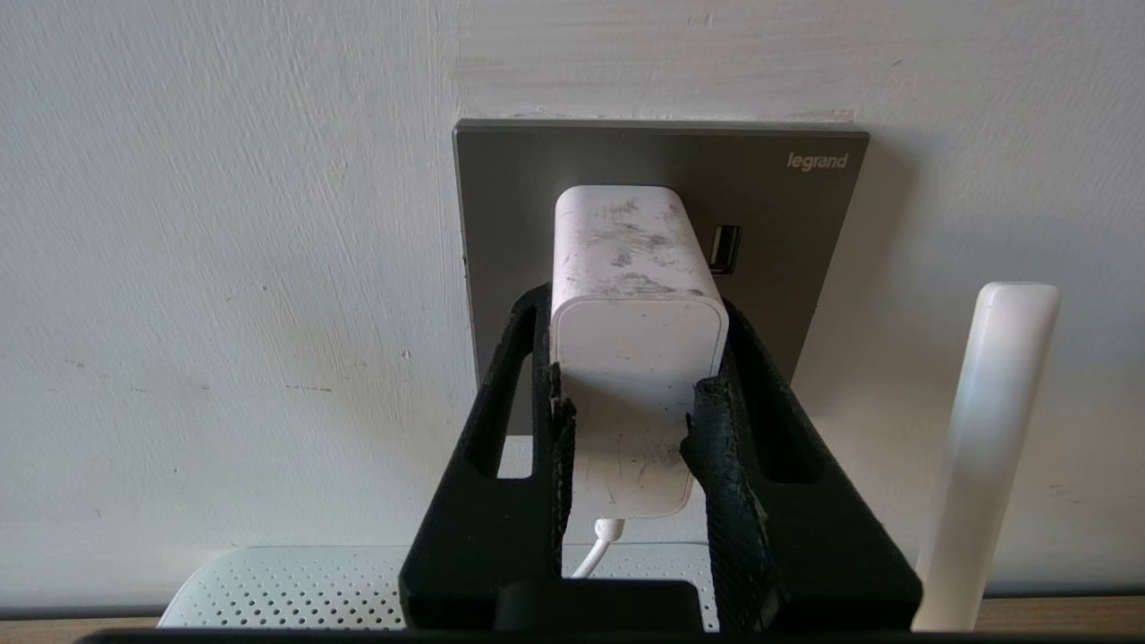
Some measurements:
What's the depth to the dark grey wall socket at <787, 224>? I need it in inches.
Around 5.4 in.

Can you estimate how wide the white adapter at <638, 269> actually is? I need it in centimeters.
Around 3.0 cm.

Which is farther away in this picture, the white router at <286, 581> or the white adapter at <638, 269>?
The white router.

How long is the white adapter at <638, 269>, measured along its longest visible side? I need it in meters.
Around 0.071 m.

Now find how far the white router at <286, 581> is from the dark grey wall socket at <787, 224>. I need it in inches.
Around 7.9 in.

